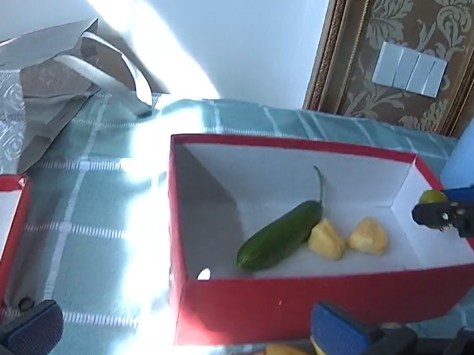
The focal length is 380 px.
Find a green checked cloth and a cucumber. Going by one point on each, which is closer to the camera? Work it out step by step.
Green checked cloth: at (98, 204), depth ~ 41.5 cm
Cucumber: at (278, 236), depth ~ 36.1 cm
Comparison: 36.1 < 41.5
Answer: cucumber
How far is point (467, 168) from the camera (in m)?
0.467
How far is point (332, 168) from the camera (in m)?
0.416
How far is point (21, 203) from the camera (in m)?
0.361
